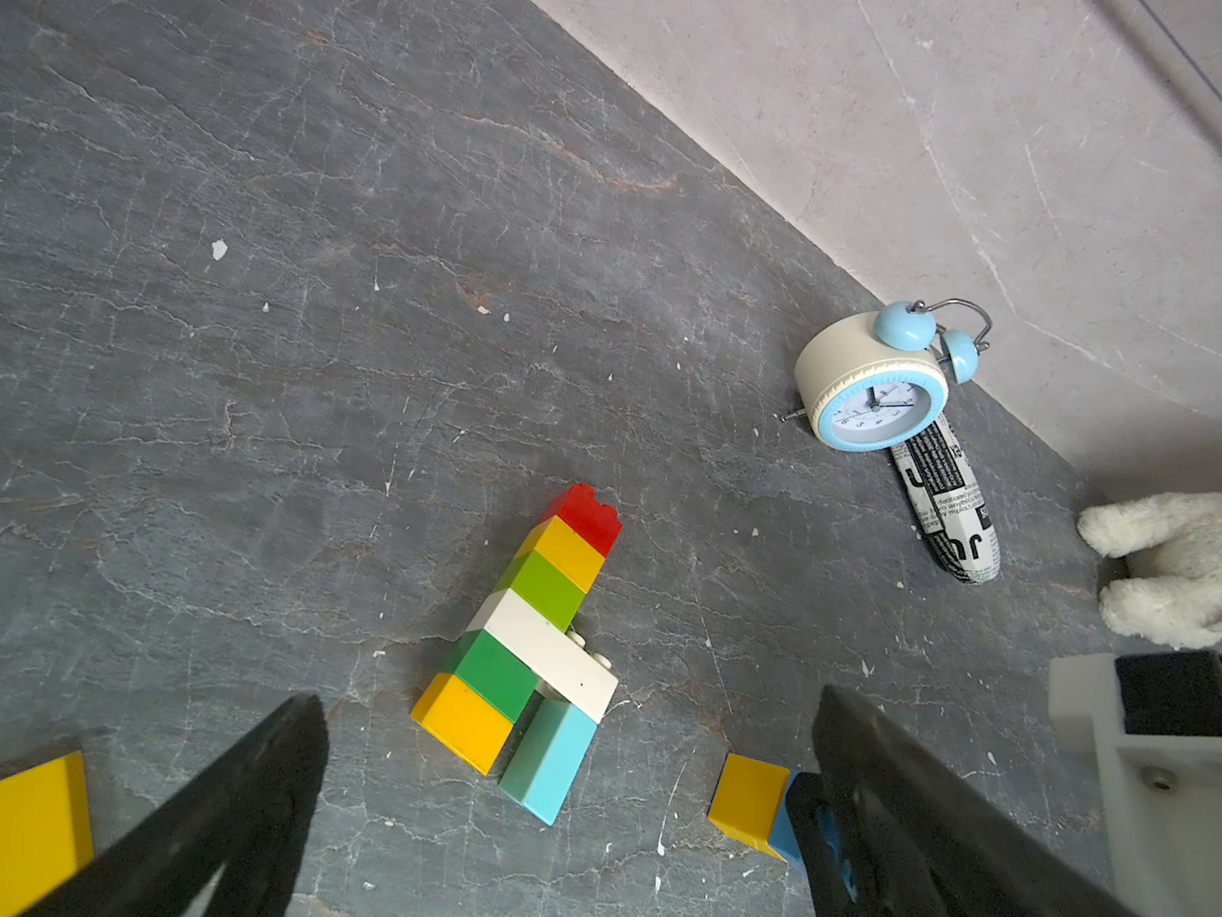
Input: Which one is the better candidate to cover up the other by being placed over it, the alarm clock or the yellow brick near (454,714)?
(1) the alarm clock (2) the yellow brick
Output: 1
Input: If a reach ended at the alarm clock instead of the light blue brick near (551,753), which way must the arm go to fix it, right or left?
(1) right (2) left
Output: 2
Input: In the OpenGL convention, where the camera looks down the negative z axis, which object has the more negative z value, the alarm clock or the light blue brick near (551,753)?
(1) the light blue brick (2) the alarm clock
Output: 2
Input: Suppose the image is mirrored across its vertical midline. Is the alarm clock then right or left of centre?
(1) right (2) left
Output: 2
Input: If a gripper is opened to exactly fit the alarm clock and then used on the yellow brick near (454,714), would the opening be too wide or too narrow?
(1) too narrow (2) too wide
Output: 2
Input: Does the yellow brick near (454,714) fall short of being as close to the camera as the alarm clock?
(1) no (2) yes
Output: 1
